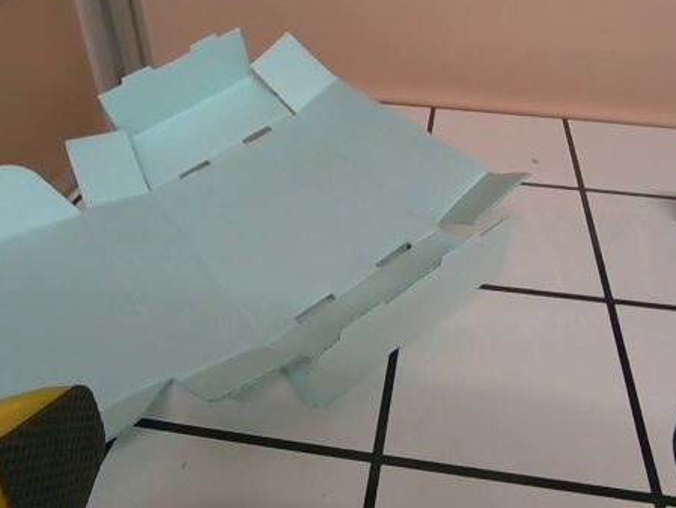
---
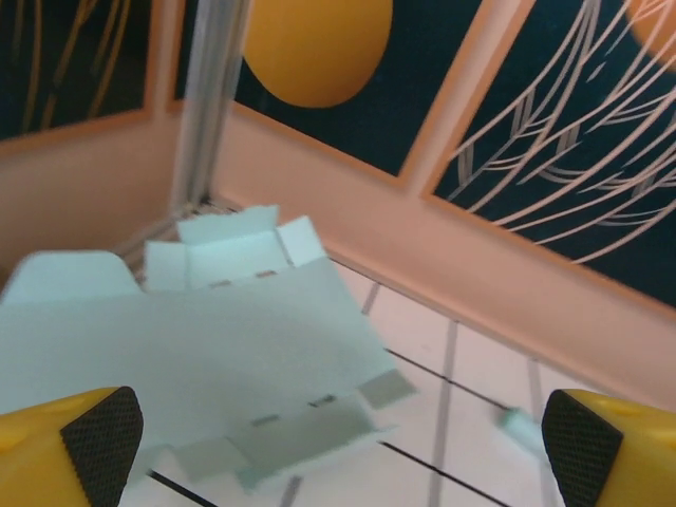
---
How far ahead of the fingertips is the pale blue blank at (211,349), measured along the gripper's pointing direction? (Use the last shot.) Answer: 19.8 centimeters or so.
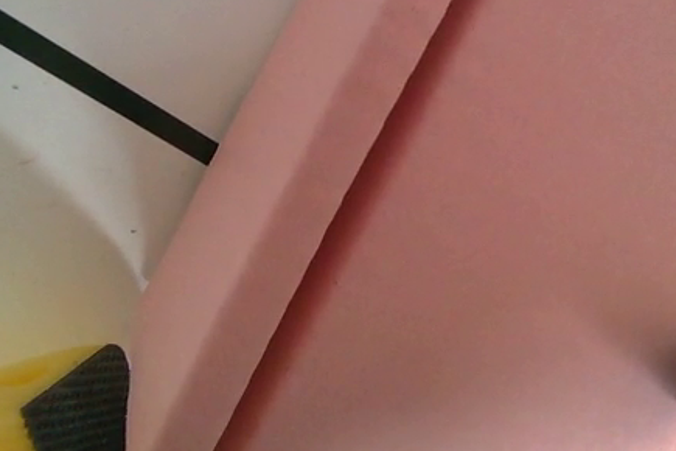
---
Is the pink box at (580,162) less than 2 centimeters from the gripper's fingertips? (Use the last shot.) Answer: No
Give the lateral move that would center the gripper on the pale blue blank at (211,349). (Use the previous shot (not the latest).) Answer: 10.3 centimeters left, more or less.
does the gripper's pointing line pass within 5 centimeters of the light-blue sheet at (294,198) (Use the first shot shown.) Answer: No
